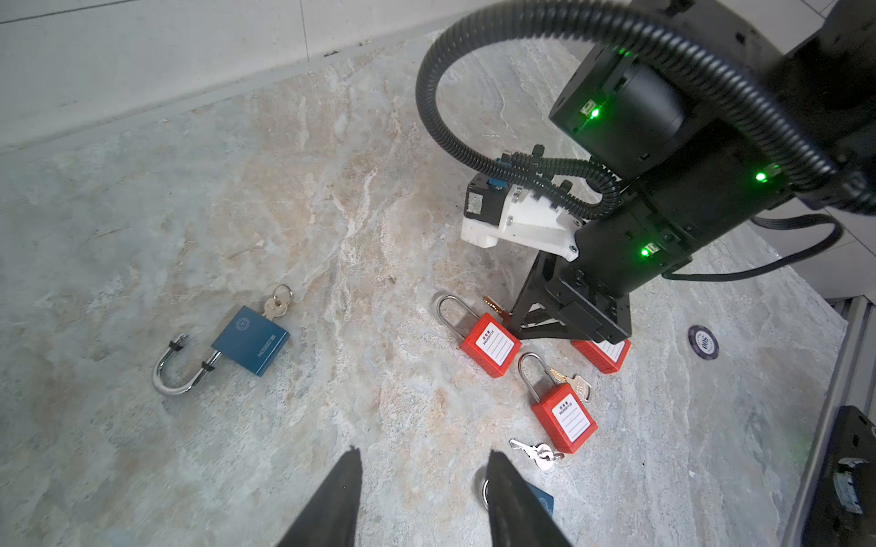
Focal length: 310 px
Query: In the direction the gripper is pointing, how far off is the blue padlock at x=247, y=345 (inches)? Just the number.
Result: 5.6
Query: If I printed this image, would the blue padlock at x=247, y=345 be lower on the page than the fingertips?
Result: no
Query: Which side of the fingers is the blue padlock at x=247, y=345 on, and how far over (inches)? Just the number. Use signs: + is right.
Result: -5.4
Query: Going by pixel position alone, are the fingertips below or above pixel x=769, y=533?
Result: above
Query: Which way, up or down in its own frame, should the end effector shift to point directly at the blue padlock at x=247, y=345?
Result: down
